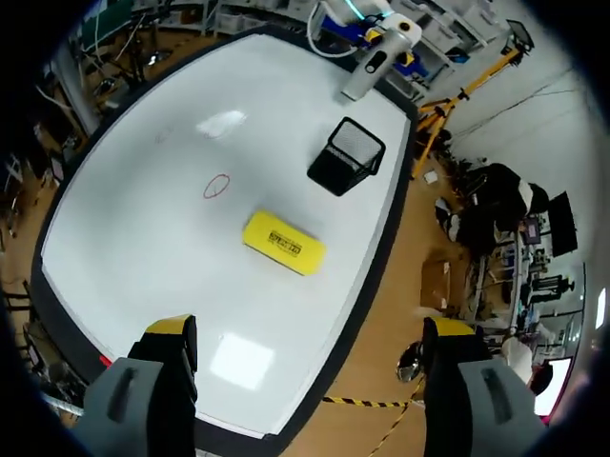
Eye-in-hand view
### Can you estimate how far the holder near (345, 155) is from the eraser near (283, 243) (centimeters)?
about 13.9 centimeters

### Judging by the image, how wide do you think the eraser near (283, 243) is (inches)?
about 2.0 inches

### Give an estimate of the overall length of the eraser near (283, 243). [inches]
about 4.5 inches

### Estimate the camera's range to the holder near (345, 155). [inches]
about 9.4 inches

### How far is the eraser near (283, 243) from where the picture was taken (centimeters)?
about 26.3 centimeters

